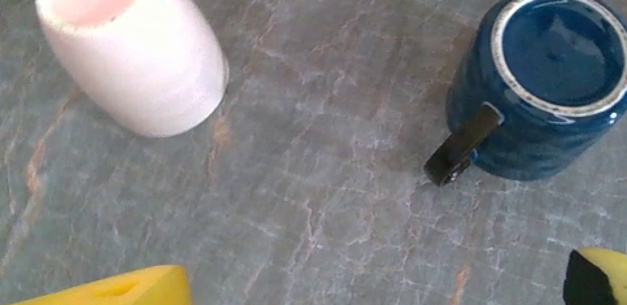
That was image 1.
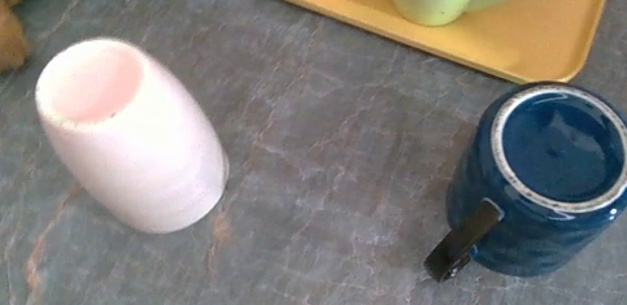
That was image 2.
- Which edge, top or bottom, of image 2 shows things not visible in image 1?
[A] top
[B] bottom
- A
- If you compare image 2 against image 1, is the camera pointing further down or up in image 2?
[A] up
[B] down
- A
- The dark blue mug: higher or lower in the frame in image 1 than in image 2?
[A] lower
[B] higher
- B
